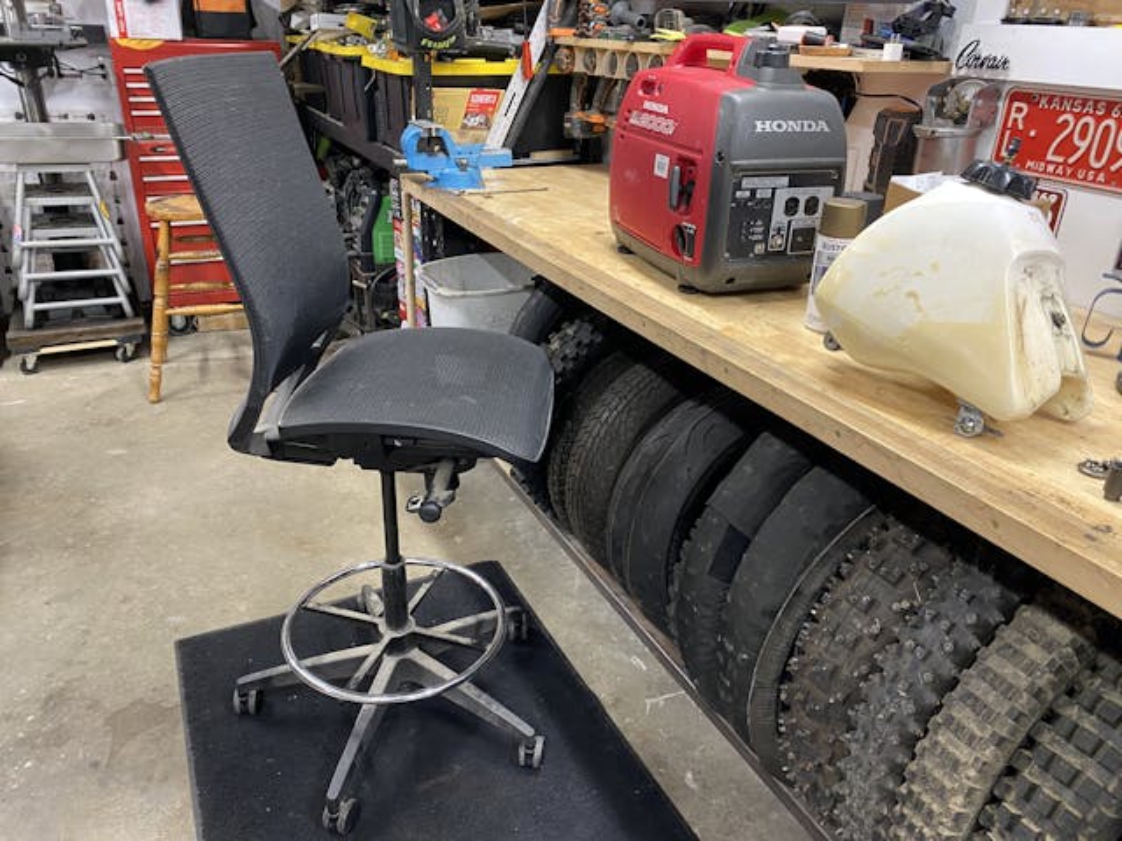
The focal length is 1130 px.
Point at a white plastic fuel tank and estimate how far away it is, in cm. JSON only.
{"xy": [963, 303], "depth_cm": 151.4}
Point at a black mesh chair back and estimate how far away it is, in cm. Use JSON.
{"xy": [258, 211], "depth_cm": 194.4}
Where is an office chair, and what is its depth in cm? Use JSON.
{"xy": [351, 400], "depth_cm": 200.1}
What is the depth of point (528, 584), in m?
2.92
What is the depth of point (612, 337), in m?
2.72
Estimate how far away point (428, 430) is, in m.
1.92
